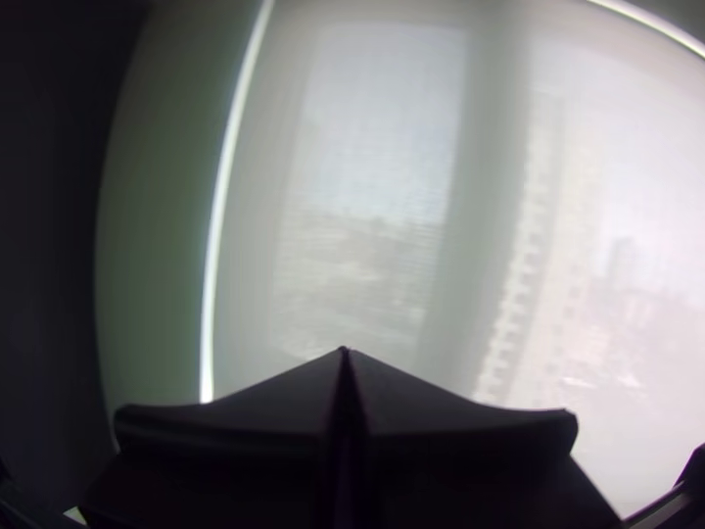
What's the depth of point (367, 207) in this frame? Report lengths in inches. 21.5
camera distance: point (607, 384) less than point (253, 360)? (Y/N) Y.
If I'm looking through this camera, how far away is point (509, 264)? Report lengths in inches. 19.5
